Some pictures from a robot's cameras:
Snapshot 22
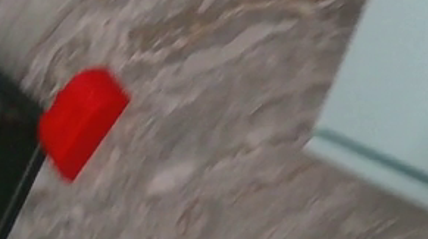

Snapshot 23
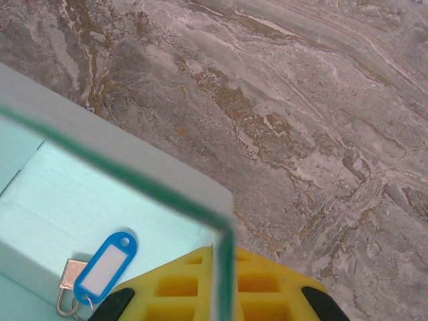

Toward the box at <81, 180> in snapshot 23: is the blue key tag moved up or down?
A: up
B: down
A
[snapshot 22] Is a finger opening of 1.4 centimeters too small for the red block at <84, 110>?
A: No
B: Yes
B
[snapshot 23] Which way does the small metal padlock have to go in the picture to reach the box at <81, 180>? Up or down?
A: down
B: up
B
